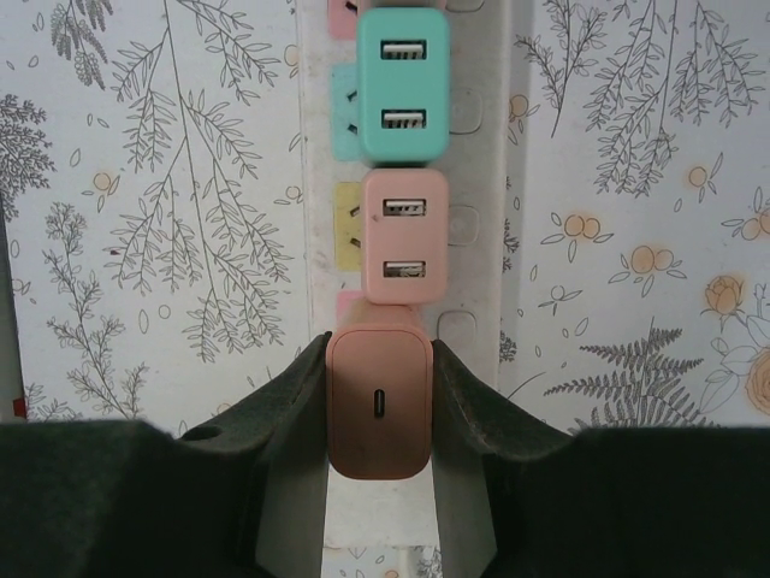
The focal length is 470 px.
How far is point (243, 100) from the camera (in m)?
0.20
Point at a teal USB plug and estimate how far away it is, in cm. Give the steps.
Pixel: (402, 41)
Opposite edges: (359, 86), (449, 86)
Apparent span = 449 - 359 = 90 px
True span ≈ 2.5 cm
Distance = focal length × true span / apparent span = 470 × 2.5 / 90 = 13.1 cm
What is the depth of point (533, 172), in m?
0.21
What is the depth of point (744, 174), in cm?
21.1
